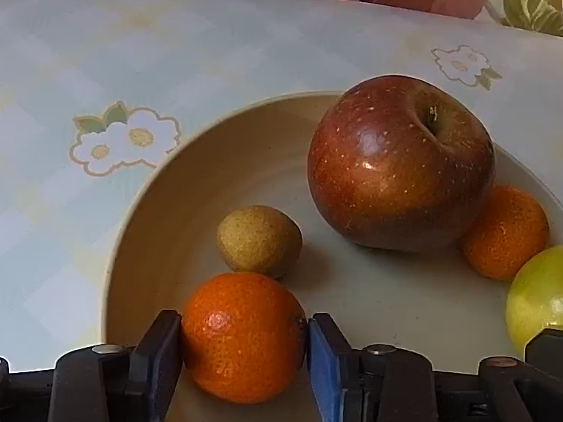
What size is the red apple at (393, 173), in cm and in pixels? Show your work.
Physical span ≈ 6.2 cm
Edge pixels: (359, 243), (437, 87)
Apparent span = sqrt((437 - 359)^2 + (243 - 87)^2) = 174 px
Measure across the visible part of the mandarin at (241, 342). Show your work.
Physical span ≈ 3.5 cm
Edge pixels: (237, 402), (247, 272)
Apparent span = sqrt((247 - 237)^2 + (402 - 272)^2) = 130 px
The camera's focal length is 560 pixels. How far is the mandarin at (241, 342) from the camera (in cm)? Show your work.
Distance from the camera = focal length * physical span / apparent span = 560 * 3.5 / 130 = 15.1 cm
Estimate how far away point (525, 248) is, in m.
0.193
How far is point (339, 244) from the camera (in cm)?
20.7
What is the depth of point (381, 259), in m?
0.206
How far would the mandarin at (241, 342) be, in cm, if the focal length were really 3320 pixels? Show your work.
Distance from the camera = focal length * physical span / apparent span = 3320 * 3.5 / 130 = 89.4 cm
